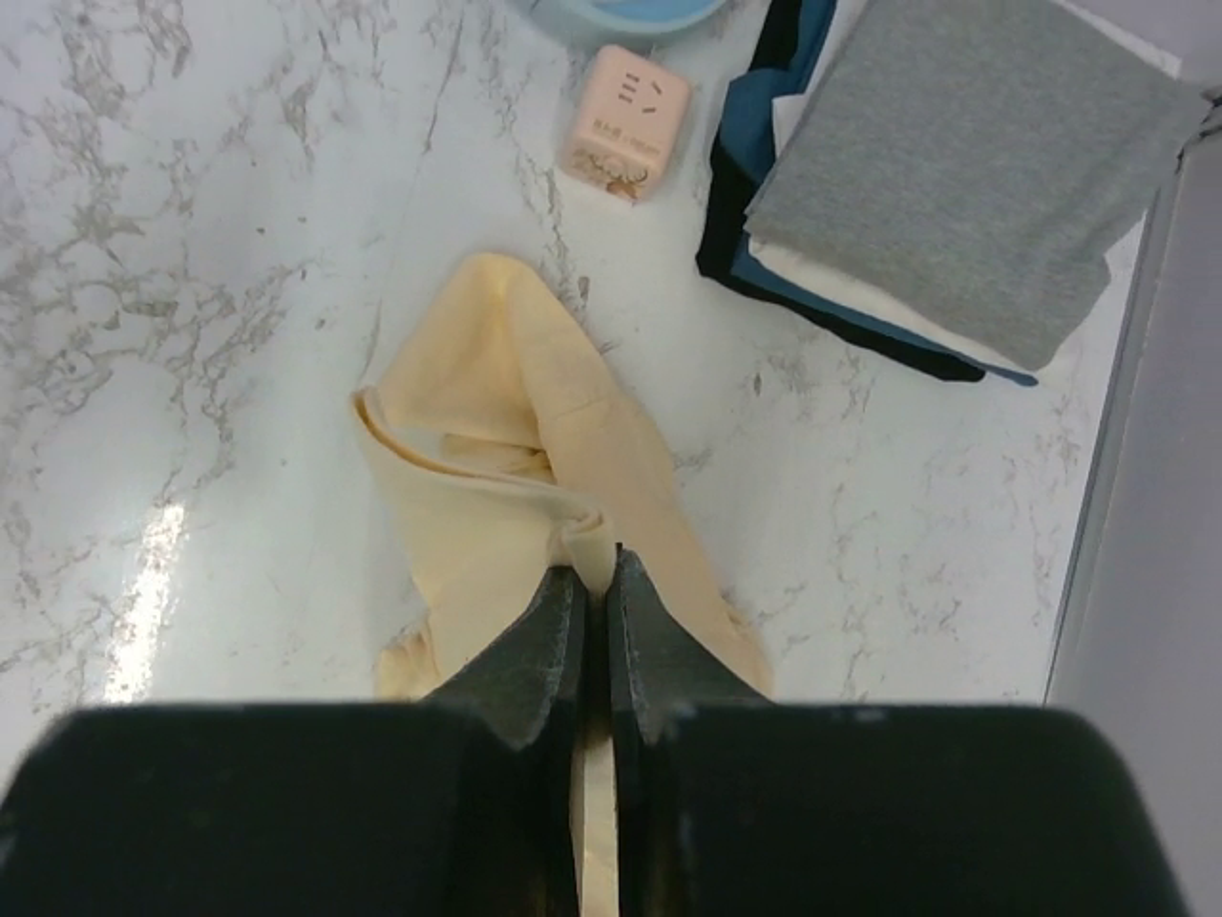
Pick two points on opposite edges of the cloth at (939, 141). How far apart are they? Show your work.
Actual size ≈ 18.0 cm
Edge pixels: (828, 77), (1116, 242)
Size in pixels = √((1116 − 828)² + (242 − 77)²) = 332 px
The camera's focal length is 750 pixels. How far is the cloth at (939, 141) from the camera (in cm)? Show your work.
Depth = focal length × actual size / size in pixels = 750 × 18.0 / 332 = 40.7 cm
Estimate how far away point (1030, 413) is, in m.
0.539
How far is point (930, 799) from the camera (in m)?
0.032
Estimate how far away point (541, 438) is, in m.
0.396
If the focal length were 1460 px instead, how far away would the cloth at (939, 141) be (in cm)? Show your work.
Depth = focal length × actual size / size in pixels = 1460 × 18.0 / 332 = 79.2 cm
